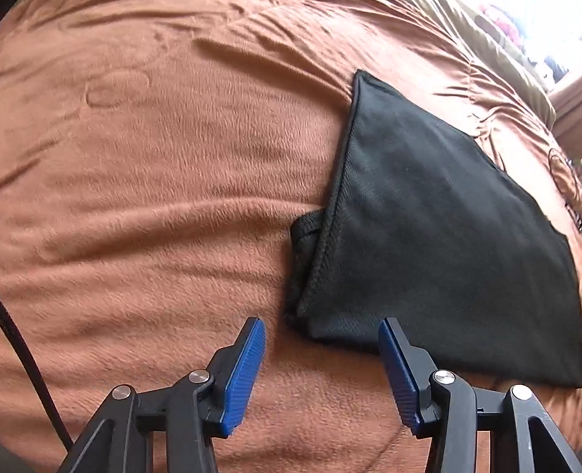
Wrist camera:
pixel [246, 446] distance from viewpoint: 9.3 cm.
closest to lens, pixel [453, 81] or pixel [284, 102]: Pixel [284, 102].
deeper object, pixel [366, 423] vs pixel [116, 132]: Pixel [116, 132].
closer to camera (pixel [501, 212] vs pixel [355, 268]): Pixel [355, 268].
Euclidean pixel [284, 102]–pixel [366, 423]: 22.6 cm.
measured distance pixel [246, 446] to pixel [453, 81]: 64.7 cm.
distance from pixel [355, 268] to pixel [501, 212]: 21.2 cm.
